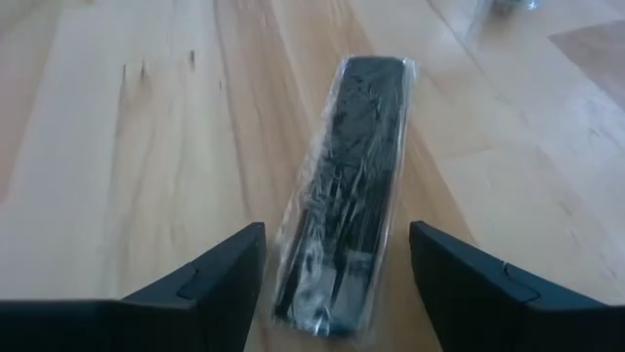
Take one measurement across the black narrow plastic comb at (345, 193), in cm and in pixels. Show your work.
Physical size ≈ 3.6 cm
Opposite edges: (296, 184), (392, 203)
Size in pixels = √((392 - 296)² + (203 - 184)²) = 98 px
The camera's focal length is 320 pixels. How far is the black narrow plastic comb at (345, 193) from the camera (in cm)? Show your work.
Depth = focal length × physical size / size in pixels = 320 × 3.6 / 98 = 11.8 cm
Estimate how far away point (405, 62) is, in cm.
15.0
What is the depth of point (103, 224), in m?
0.12
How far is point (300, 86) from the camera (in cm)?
14.7
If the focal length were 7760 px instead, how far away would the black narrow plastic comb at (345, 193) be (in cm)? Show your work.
Depth = focal length × physical size / size in pixels = 7760 × 3.6 / 98 = 285.1 cm
